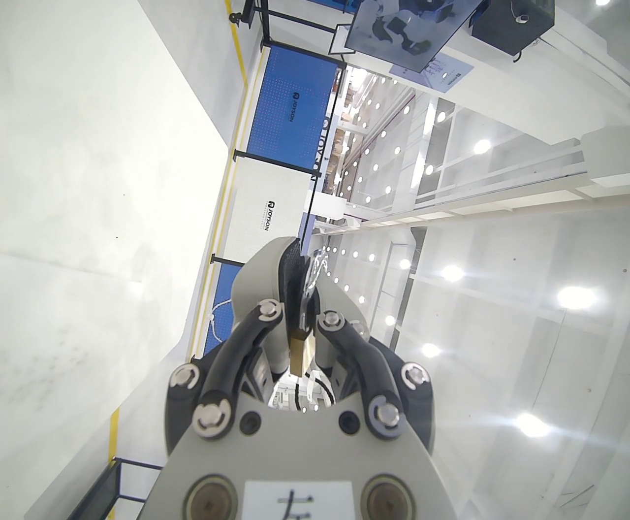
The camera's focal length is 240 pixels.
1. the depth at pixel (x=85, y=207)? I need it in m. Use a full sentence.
In camera coordinates, pixel (x=85, y=207) has a depth of 0.24m.
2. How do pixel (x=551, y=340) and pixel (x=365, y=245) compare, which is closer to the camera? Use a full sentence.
From the camera's viewpoint, the closer of pixel (x=551, y=340) and pixel (x=365, y=245) is pixel (x=551, y=340).
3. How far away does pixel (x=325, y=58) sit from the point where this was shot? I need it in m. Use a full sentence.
As far as I can tell, pixel (x=325, y=58) is 3.01m from the camera.
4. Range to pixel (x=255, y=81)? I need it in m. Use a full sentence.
The depth of pixel (x=255, y=81) is 3.02m.
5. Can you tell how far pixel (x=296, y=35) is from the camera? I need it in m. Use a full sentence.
Along the camera's viewing axis, pixel (x=296, y=35) is 2.80m out.
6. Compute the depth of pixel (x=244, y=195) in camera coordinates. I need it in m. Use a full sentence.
Relative to the camera, pixel (x=244, y=195) sits at a depth of 3.24m.
